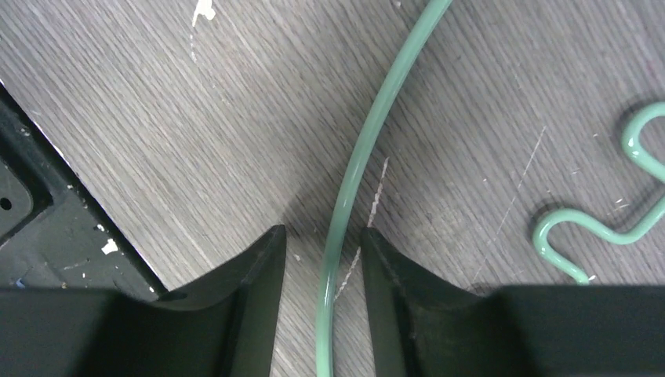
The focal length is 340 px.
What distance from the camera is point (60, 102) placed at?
0.152 meters

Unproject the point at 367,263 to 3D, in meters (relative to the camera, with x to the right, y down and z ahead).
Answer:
(0.014, 0.025, 0.120)

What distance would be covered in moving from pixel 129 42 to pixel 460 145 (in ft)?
0.475

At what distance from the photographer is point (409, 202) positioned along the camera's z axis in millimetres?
145

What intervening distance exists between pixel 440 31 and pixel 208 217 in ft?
0.413

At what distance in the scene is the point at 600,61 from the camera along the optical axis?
0.405 ft

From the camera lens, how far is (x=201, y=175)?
0.153m

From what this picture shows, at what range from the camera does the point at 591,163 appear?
132mm

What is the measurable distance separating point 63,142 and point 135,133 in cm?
3.7

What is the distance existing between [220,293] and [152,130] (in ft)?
0.349

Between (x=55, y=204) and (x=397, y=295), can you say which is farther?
(x=55, y=204)

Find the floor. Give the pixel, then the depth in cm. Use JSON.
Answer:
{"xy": [197, 118], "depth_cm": 14.7}

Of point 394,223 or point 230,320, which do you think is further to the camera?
point 394,223

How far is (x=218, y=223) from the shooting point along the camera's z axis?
158 millimetres

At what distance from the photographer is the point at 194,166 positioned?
6.01 inches

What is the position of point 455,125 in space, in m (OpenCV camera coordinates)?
(0.051, -0.027, 0.135)

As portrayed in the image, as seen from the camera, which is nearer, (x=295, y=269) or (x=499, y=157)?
(x=499, y=157)

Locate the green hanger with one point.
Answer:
(368, 148)

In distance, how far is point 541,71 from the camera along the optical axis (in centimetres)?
12.7
